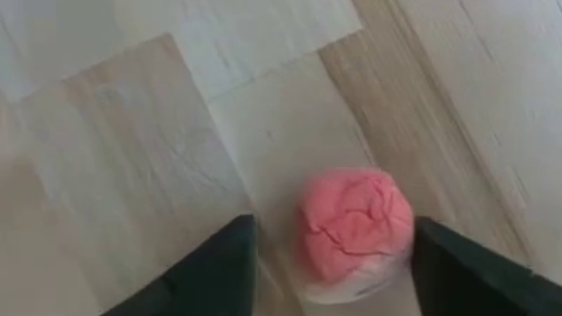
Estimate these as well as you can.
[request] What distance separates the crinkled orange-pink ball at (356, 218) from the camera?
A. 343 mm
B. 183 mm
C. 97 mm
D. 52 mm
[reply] C. 97 mm
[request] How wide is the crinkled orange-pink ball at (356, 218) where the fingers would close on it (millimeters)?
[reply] 24 mm.
